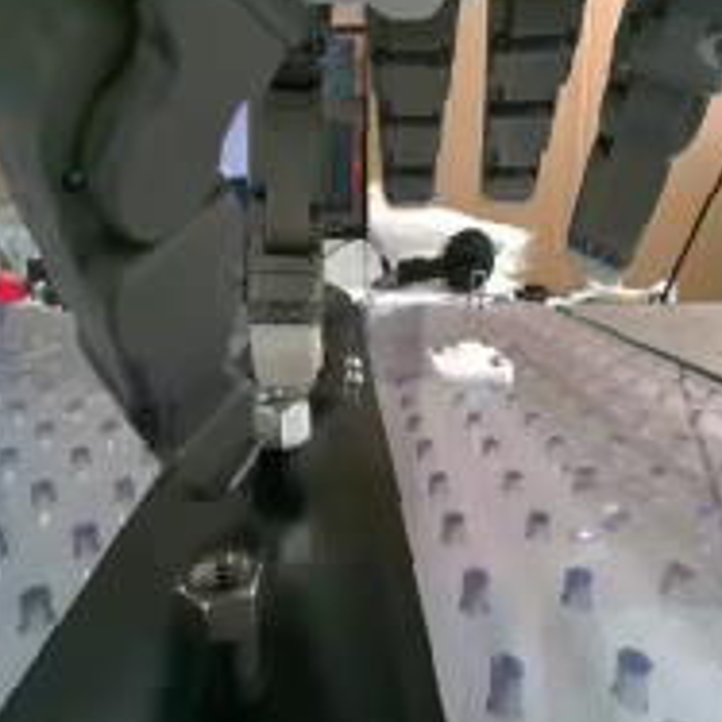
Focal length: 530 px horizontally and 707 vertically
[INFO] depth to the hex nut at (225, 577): 3.4 inches
